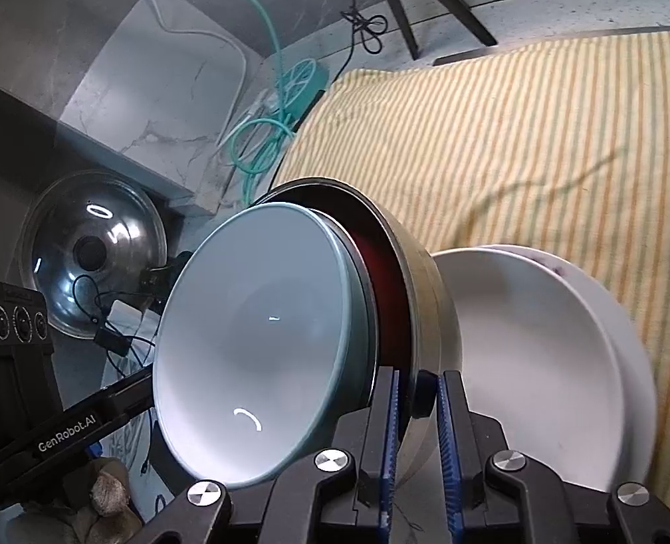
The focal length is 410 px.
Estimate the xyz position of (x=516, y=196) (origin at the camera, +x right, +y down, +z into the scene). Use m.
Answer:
(0.121, -0.052, 0.255)

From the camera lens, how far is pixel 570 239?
219 mm

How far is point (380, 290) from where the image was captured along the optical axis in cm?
12.9

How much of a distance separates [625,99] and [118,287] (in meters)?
0.77

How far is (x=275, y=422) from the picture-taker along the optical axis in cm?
14.2

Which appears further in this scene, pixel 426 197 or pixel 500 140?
pixel 426 197

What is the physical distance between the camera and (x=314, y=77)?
567 millimetres

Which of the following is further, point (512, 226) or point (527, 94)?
point (527, 94)

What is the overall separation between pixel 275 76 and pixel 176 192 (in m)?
0.28

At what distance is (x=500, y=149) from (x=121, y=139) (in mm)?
557

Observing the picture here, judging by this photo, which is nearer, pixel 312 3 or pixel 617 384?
pixel 617 384

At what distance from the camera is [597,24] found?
0.932 ft

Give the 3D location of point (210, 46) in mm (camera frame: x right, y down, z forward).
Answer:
(-239, -396, 632)

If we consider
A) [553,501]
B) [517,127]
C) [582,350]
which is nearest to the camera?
[553,501]

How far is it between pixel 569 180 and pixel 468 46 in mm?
259

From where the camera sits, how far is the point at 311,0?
1.717 ft

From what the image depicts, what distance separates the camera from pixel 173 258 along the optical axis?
0.73 metres

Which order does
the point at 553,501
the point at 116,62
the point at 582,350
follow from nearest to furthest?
1. the point at 553,501
2. the point at 582,350
3. the point at 116,62

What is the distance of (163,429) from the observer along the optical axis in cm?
15.1

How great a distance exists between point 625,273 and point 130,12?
0.75 metres

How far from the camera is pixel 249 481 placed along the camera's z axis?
119 mm

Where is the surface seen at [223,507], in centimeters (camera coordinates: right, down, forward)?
(-2.3, 4.4, 6.7)

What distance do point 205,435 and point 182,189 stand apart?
1.932 feet
